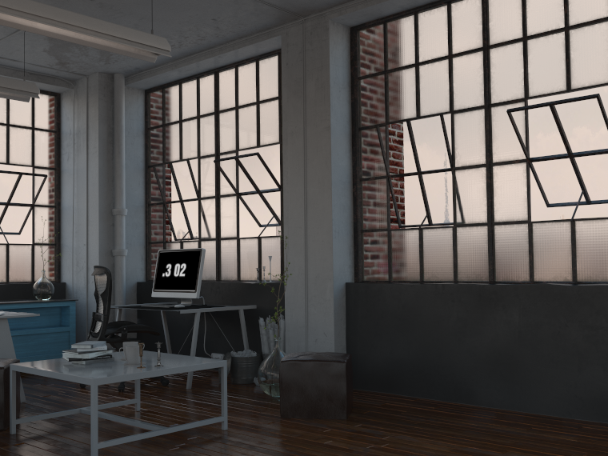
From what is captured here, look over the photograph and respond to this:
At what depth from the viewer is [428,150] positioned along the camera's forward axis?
5.76 m

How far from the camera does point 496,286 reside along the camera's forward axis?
206 inches

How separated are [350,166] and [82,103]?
141 inches

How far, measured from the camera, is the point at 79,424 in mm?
4701

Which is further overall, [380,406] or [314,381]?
[380,406]

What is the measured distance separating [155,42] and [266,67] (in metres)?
2.24

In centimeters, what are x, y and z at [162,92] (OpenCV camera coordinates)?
(-163, -157, 816)

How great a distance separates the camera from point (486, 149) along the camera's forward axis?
5.46 meters

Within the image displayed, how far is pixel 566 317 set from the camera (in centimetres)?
491

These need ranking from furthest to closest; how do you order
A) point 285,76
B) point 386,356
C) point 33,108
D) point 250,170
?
point 33,108, point 250,170, point 285,76, point 386,356

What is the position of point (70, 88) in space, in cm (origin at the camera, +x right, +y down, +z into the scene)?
(-273, -164, 821)

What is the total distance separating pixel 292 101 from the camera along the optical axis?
640 centimetres

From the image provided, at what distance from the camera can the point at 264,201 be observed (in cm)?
714

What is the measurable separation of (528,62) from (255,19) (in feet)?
7.93

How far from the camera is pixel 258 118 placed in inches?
281

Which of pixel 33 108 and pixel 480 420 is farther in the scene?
pixel 33 108

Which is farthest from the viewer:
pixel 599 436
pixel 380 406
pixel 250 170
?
pixel 250 170

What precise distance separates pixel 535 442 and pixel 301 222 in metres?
2.81

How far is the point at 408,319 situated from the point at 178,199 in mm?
3331

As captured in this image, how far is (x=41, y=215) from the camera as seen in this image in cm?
819

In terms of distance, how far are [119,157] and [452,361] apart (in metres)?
4.43

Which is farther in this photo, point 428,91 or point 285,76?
point 285,76

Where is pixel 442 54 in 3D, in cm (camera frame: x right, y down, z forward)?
(111, -140, 578)
